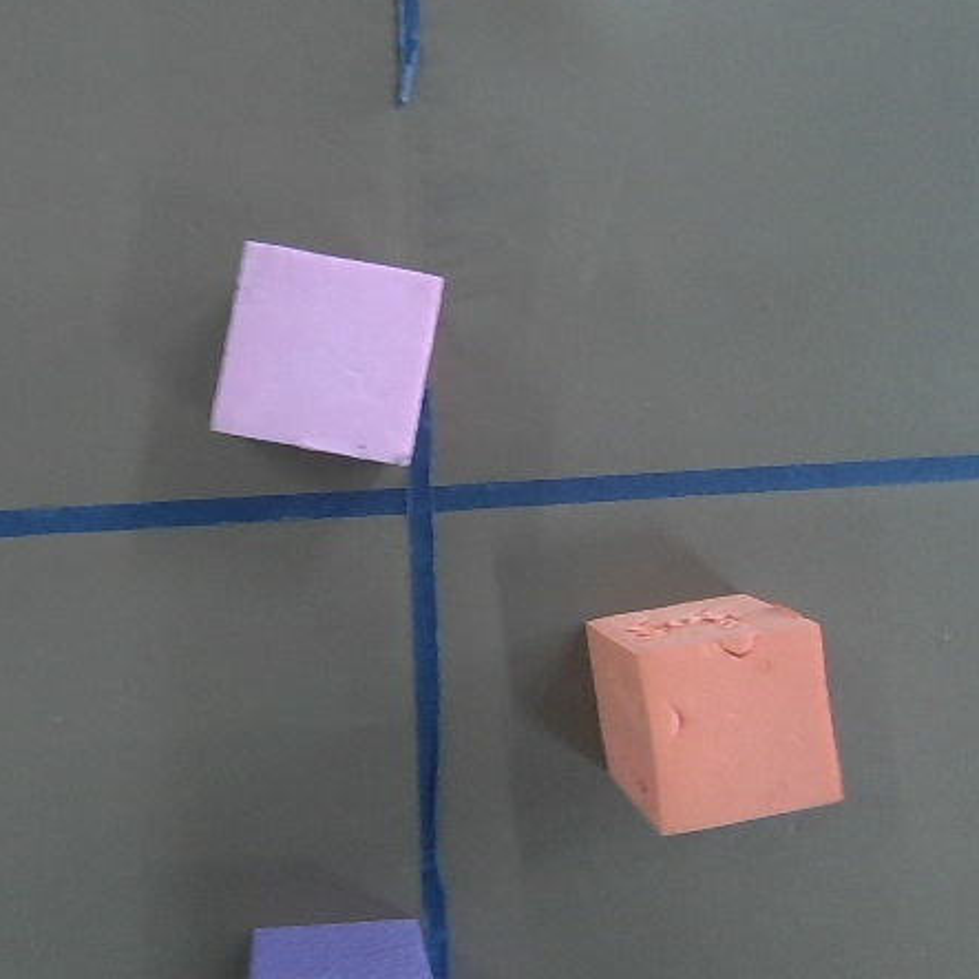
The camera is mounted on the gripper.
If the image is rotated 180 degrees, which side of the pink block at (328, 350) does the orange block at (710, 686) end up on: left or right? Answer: Left.
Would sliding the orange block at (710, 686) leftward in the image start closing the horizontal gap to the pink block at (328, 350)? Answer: Yes.
